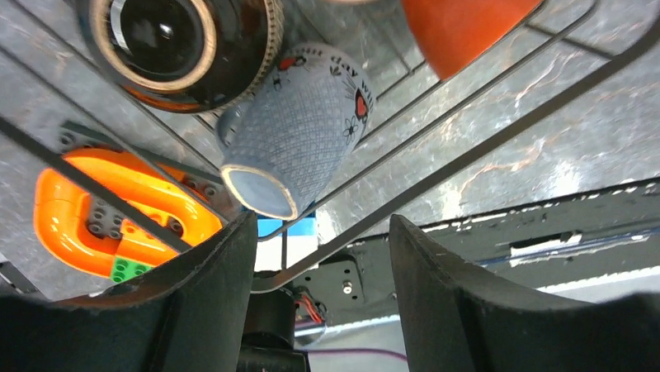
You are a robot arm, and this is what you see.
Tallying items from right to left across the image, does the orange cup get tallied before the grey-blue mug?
Yes.
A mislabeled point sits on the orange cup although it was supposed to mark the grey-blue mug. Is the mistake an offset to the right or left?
Right.
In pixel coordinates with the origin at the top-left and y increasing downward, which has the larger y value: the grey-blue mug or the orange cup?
The grey-blue mug.
